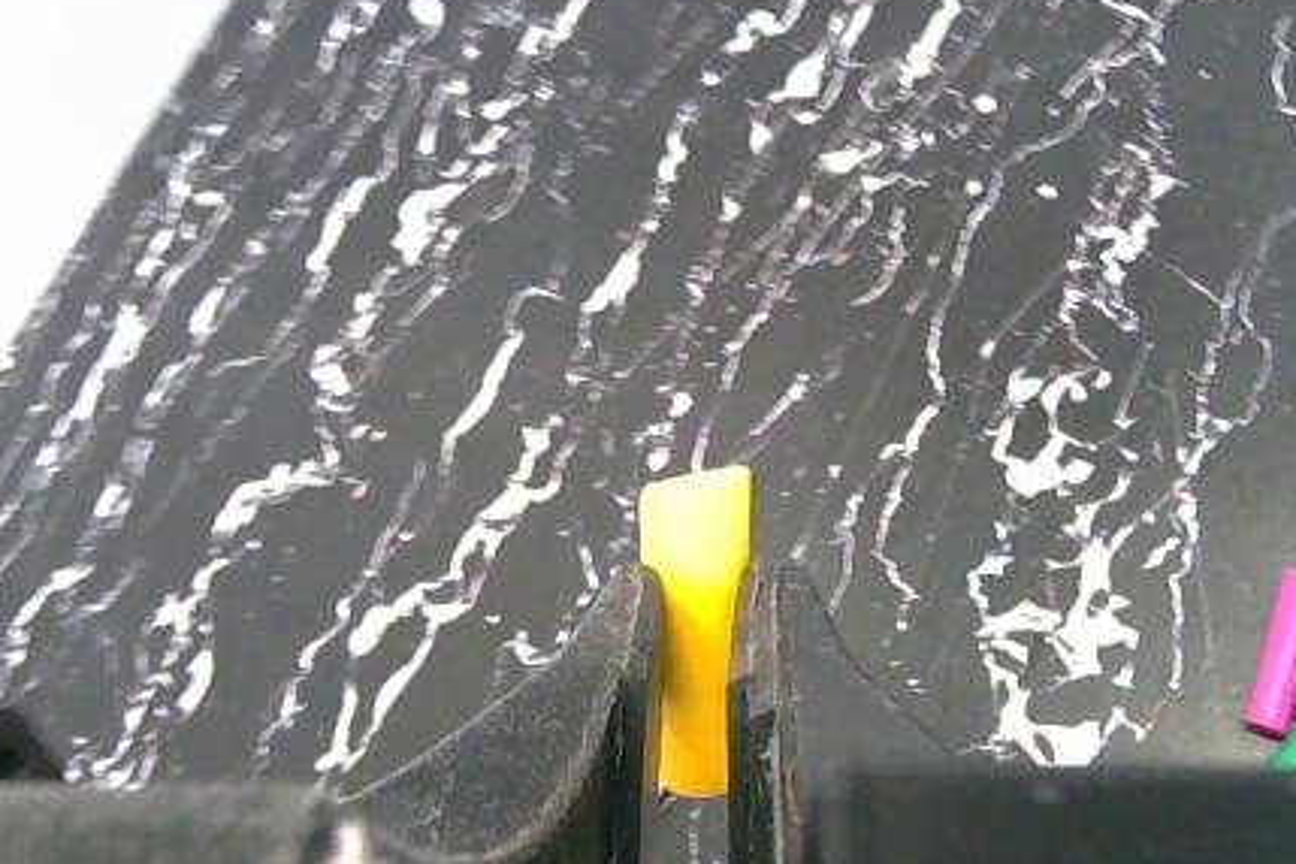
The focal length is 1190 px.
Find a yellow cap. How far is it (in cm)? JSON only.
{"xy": [696, 518], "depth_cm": 14.0}
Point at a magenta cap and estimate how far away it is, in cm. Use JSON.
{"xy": [1288, 669], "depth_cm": 29.7}
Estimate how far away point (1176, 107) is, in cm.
39.1
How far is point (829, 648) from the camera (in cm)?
11.1
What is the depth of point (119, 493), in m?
0.547
